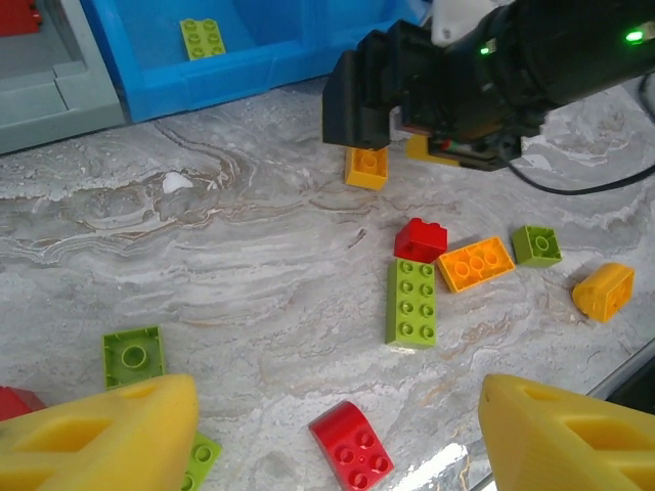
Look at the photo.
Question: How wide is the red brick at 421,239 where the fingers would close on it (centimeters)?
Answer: 4.2 cm

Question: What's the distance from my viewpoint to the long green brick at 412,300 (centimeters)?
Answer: 29.7 cm

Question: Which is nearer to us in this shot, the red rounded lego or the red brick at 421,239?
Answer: The red rounded lego

